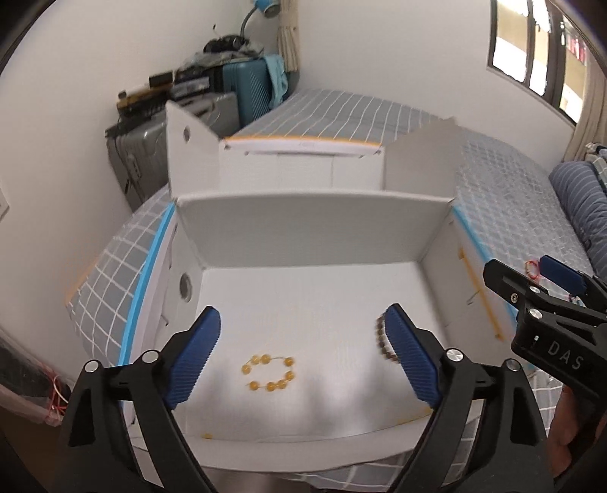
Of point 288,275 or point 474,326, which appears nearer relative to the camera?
point 474,326

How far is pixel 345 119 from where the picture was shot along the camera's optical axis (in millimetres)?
828

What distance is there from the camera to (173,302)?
208mm

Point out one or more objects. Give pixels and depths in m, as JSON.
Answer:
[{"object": "white box", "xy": [311, 228], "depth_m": 0.266}]

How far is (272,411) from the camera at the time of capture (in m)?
0.194

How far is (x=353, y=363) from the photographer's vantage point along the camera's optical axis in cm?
23.2

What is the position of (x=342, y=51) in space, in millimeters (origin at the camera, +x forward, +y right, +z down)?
(838, 201, -989)

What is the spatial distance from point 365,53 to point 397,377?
4.172ft

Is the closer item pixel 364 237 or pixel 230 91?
pixel 364 237

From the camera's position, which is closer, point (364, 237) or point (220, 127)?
point (364, 237)

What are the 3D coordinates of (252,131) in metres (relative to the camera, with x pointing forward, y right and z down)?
(0.707, -0.166, -0.397)

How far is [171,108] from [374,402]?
1.299 feet

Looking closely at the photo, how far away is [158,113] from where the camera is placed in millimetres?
518

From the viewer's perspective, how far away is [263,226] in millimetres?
259

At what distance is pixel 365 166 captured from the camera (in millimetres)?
452

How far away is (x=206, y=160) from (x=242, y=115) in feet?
1.957

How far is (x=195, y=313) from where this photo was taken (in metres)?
0.259

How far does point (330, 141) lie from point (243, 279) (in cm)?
32.1
